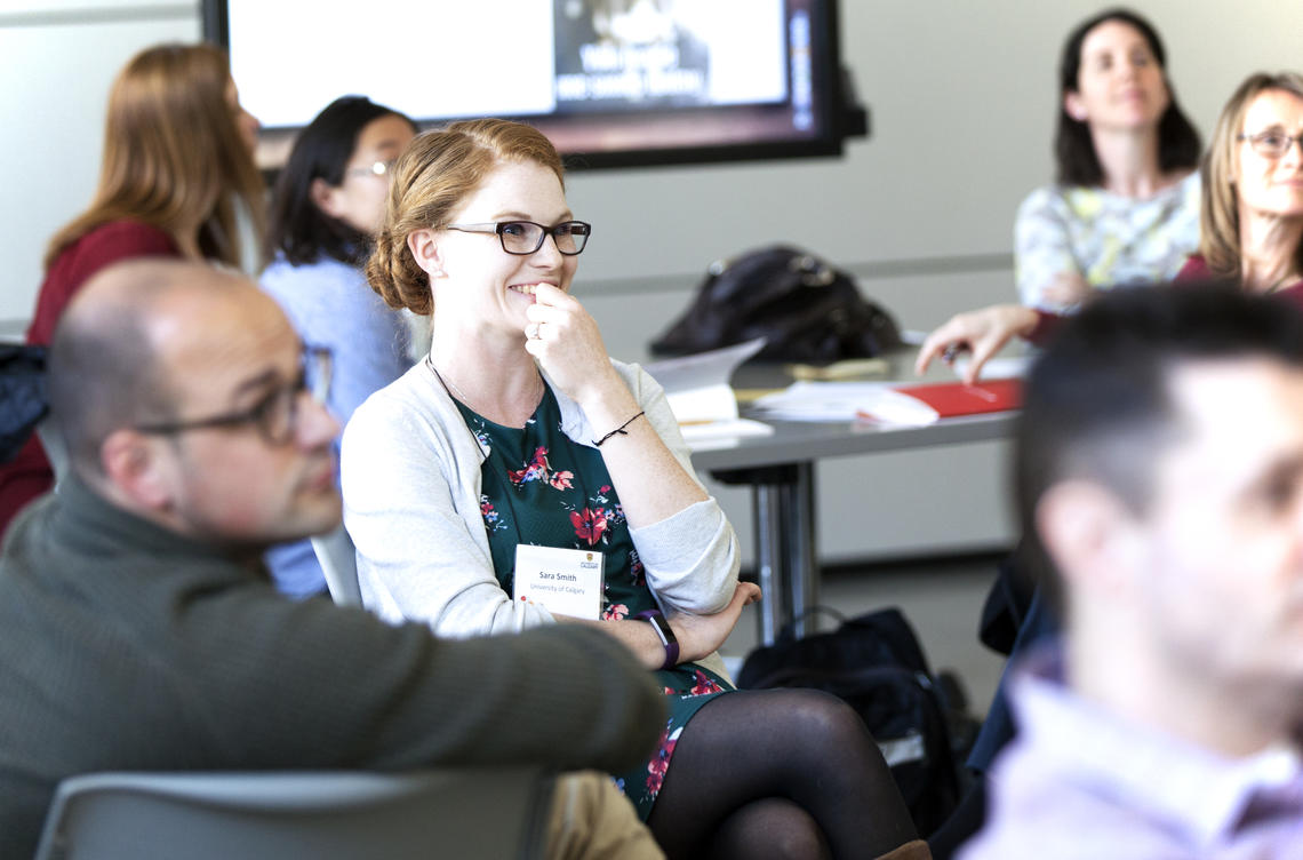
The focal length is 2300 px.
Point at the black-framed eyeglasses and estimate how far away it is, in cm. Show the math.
Pixel: (271, 404)
Endpoints: (138, 430), (332, 375)
Span in the image = √((332 − 138)² + (430 − 375)²) = 202 px
Physical span ≈ 17.3 cm
Distance = focal length × physical span ÷ span in the image = 2300 × 17.3 ÷ 202 = 197.0 cm
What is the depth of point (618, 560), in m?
2.573
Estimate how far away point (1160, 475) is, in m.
1.784
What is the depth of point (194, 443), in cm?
193.9
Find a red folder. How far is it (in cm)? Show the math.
Pixel: (968, 396)
Endpoints: (896, 390), (1022, 396)
Span in the image = √((1022 − 896)² + (396 − 390)²) = 126 px
Physical span ≈ 17.7 cm
Distance = focal length × physical span ÷ span in the image = 2300 × 17.7 ÷ 126 = 323.1 cm
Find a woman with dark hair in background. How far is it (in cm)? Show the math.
Pixel: (332, 271)
Endpoints: (316, 591), (346, 95)
Span in the image = √((346 − 316)² + (591 − 95)²) = 497 px
Physical span ≈ 73.9 cm
Distance = focal length × physical span ÷ span in the image = 2300 × 73.9 ÷ 497 = 342.0 cm
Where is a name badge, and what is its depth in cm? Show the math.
Pixel: (560, 580)
Endpoints: (517, 564), (601, 595)
Span in the image = √((601 − 517)² + (595 − 564)²) = 90 px
Physical span ≈ 9.8 cm
Distance = focal length × physical span ÷ span in the image = 2300 × 9.8 ÷ 90 = 250.4 cm
